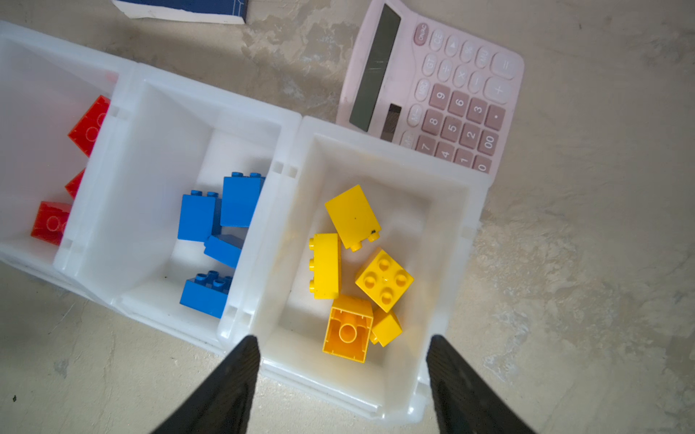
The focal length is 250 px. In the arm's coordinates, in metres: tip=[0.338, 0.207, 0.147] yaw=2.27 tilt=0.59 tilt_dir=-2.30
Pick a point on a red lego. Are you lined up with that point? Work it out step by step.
Red lego: at (83, 134)
Where the gripper would land: (353, 290)
Error right in the picture ≈ -0.249 m
Error up in the picture ≈ 0.132 m
Picture right, in the arm's axes = (cos(yaw), sin(yaw)) = (cos(2.27), sin(2.27)) = (-0.644, 0.765)
Picture up, in the arm's axes = (-sin(yaw), cos(yaw)) = (-0.765, -0.644)
Move = error right · picture right + error up · picture up = -0.249 · (-0.644, 0.765) + 0.132 · (-0.765, -0.644) = (0.059, -0.275) m
Goal = tip + move = (0.338, 0.207) + (0.059, -0.275) = (0.397, -0.068) m
Length of the move = √(0.059² + (-0.275)²) = 0.281 m
Lined up (within 0.02 m)? 0.281 ≥ 0.02, so no
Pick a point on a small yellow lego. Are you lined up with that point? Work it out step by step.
Small yellow lego: at (351, 320)
Where the gripper would land: (353, 290)
Error right in the picture ≈ 0.000 m
Error up in the picture ≈ -0.014 m
Picture right, in the arm's axes = (cos(yaw), sin(yaw)) = (cos(2.27), sin(2.27)) = (-0.644, 0.765)
Picture up, in the arm's axes = (-sin(yaw), cos(yaw)) = (-0.765, -0.644)
Move = error right · picture right + error up · picture up = 0.000 · (-0.644, 0.765) + (-0.014) · (-0.765, -0.644) = (0.011, 0.009) m
Goal = tip + move = (0.338, 0.207) + (0.011, 0.009) = (0.349, 0.216) m
Length of the move = √(0.011² + 0.009²) = 0.014 m
Lined up (within 0.02 m)? 0.014 < 0.02, so yes
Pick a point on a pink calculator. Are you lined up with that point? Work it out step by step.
Pink calculator: at (433, 83)
Where the gripper would land: (353, 290)
Error right in the picture ≈ 0.069 m
Error up in the picture ≈ 0.166 m
Picture right, in the arm's axes = (cos(yaw), sin(yaw)) = (cos(2.27), sin(2.27)) = (-0.644, 0.765)
Picture up, in the arm's axes = (-sin(yaw), cos(yaw)) = (-0.765, -0.644)
Move = error right · picture right + error up · picture up = 0.069 · (-0.644, 0.765) + 0.166 · (-0.765, -0.644) = (-0.171, -0.054) m
Goal = tip + move = (0.338, 0.207) + (-0.171, -0.054) = (0.167, 0.153) m
Length of the move = √((-0.171)² + (-0.054)²) = 0.179 m
Lined up (within 0.02 m)? 0.179 ≥ 0.02, so no
